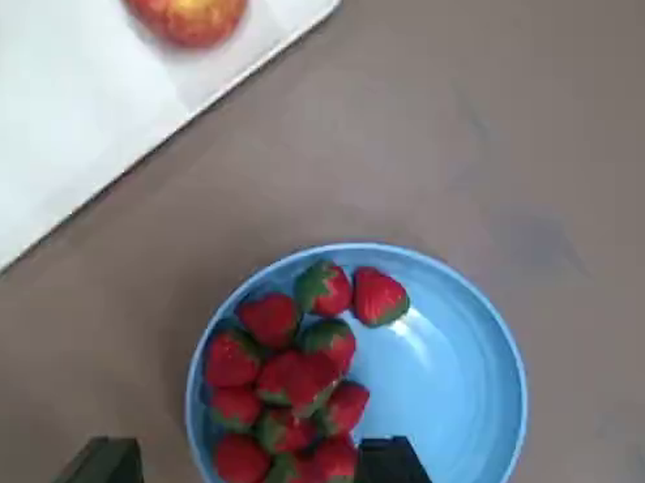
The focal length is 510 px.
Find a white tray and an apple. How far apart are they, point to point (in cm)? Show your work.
White tray: pixel (60, 144), depth ≈ 29.7 cm
Apple: pixel (182, 1), depth ≈ 24.1 cm
Difference in the image plane ≈ 9.8 cm
Depth difference = 29.7 - 24.1 = 5.6 cm
Distance = √(difference in the image plane² + depth difference²) = √(9.8² + 5.6²) = 11.3 cm
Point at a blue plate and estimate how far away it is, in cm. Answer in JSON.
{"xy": [478, 366], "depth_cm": 30.3}
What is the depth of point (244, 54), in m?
0.286
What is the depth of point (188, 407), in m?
0.295
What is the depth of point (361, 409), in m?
0.294
